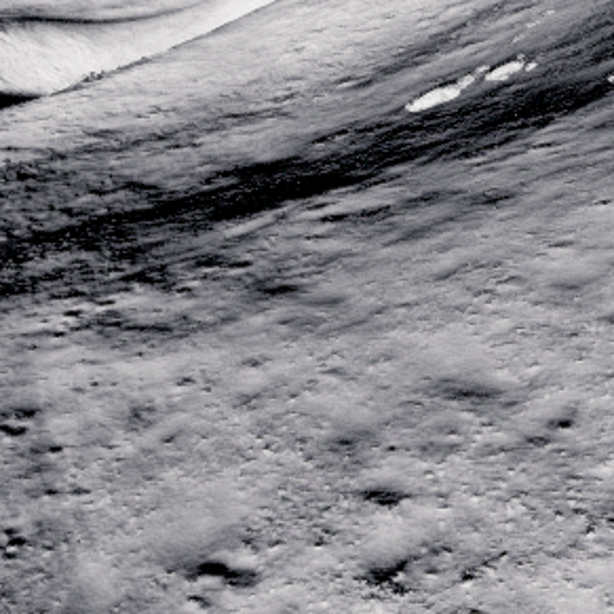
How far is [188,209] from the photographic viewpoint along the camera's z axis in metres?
22.7

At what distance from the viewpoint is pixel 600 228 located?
38.1ft

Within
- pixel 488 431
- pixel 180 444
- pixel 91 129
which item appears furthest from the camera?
pixel 91 129

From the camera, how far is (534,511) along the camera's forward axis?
7.83 meters

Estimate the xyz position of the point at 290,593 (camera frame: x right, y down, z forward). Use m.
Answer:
(-0.23, 3.17, 8.01)

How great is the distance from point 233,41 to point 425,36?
20053mm

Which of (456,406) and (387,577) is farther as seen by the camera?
(456,406)

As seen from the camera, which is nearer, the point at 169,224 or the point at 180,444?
the point at 180,444

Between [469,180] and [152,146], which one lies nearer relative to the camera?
[469,180]

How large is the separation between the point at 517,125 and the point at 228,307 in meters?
9.07

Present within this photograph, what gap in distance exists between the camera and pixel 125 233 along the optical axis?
22182 mm

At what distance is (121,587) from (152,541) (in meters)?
0.69

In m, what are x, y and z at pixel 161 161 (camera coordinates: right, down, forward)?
(-7.22, -7.26, 32.10)

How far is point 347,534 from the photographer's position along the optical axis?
8398mm

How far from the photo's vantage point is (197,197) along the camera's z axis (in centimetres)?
2392

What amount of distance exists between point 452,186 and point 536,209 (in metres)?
2.96

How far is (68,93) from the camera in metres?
50.3

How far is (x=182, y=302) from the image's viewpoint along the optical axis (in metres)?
15.5

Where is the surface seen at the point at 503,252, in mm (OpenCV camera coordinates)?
(3405, -1039, 12160)

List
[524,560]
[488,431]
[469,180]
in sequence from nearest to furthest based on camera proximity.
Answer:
1. [524,560]
2. [488,431]
3. [469,180]

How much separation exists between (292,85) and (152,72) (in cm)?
1626

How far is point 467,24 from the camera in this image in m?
34.2

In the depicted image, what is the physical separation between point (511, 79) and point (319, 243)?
37.1ft
